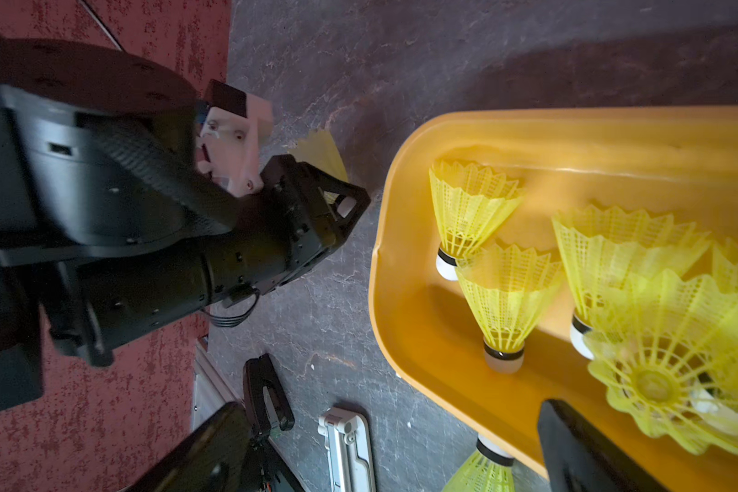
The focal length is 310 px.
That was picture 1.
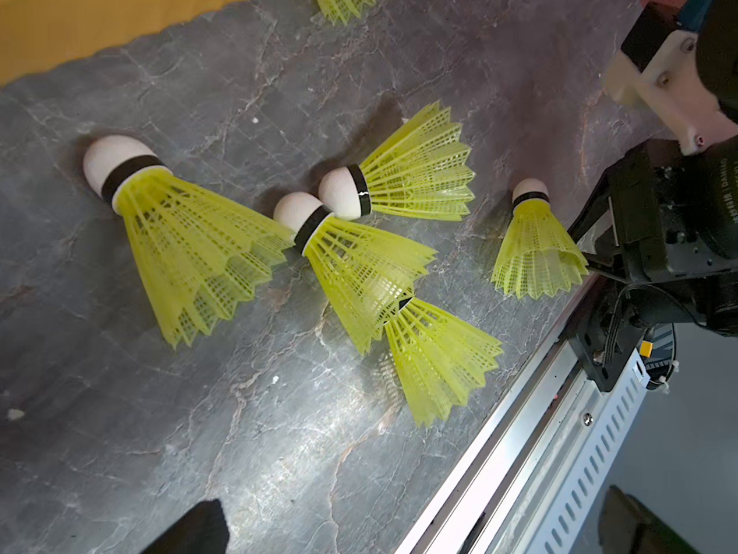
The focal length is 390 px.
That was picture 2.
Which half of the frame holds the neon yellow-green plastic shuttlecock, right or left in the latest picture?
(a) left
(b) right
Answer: (b) right
